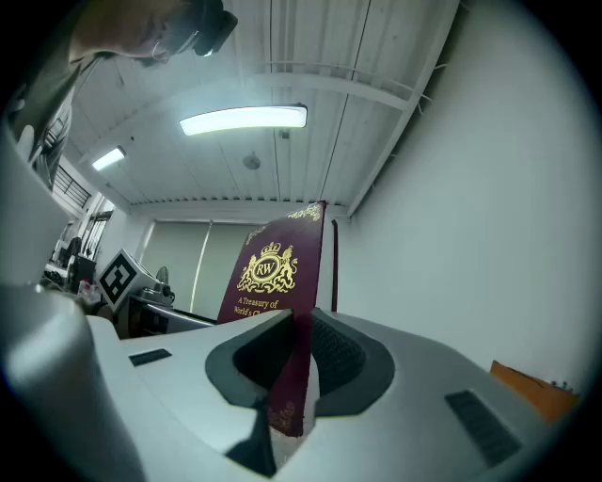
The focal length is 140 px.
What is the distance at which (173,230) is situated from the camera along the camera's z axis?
245.8cm

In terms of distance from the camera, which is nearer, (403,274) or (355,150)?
(403,274)

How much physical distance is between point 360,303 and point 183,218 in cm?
359.9

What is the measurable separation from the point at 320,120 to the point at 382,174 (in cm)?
103.6

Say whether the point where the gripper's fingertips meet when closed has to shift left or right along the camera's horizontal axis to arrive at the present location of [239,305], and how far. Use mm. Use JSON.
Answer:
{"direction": "left", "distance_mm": 61}

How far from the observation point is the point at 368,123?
1.171 m

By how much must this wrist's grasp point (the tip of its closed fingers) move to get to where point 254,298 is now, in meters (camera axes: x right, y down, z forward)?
(-0.041, 0.006, 0.027)

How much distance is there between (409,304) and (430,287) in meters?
0.298

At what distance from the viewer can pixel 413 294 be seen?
1.047 meters

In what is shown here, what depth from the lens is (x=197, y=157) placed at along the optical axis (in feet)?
5.112

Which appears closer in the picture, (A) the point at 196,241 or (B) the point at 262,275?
(B) the point at 262,275

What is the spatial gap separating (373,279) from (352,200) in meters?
1.365

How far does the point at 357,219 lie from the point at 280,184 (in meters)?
1.437

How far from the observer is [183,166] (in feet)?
5.427

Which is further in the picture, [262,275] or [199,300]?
[199,300]

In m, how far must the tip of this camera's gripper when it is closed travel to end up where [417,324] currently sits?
1.463

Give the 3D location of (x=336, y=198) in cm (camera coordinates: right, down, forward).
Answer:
(59.1, -72.6, 234.1)

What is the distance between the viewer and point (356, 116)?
1119 mm

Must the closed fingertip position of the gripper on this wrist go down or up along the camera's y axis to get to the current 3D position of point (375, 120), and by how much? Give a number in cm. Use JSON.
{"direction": "up", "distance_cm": 130.8}

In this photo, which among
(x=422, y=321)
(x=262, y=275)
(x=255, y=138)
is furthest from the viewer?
(x=255, y=138)

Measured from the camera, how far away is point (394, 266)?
137.1 cm

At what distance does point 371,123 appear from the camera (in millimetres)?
1163

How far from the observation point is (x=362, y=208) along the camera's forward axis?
7.330 ft

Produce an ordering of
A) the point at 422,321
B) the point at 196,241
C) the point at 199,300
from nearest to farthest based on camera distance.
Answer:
the point at 422,321 < the point at 199,300 < the point at 196,241

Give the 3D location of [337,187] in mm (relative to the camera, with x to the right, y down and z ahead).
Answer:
(556, -827, 2117)

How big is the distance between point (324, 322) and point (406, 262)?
1.503 metres

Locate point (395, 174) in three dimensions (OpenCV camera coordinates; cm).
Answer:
(106.4, -74.8, 135.7)
